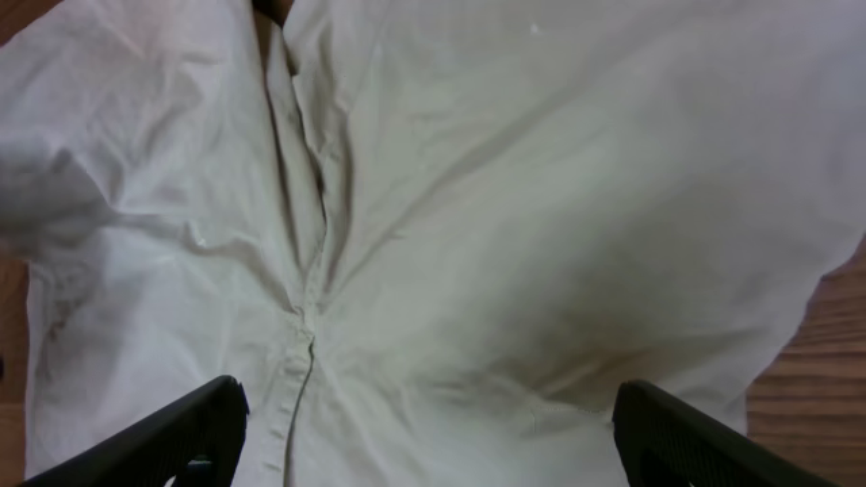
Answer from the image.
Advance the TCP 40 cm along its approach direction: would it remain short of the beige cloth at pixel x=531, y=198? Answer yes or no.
No

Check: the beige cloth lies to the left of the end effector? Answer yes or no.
No

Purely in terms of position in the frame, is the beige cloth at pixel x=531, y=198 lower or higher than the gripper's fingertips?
Higher

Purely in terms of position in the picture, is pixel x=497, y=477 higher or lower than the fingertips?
Lower

